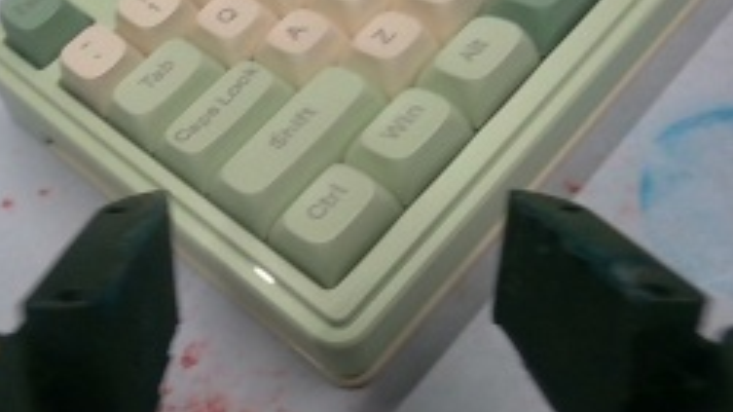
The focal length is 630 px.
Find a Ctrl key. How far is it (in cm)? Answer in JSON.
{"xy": [337, 220], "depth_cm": 12.1}
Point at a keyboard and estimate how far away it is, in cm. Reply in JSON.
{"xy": [322, 80], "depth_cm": 13.8}
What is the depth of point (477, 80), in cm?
12.9
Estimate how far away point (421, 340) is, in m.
0.137
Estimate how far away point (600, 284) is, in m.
0.079
